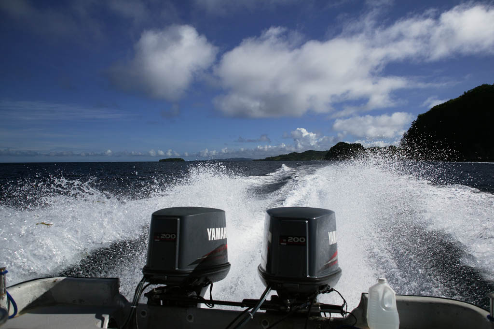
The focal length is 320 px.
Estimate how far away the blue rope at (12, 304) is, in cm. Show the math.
Endpoints: (7, 290), (9, 318)
Real size ≈ 16.0 cm
Size in the image = √((9 - 7)² + (318 - 290)²) = 28 px
Distance = focal length · real size / size in the image = 320 · 16.0 / 28 = 182.9 cm
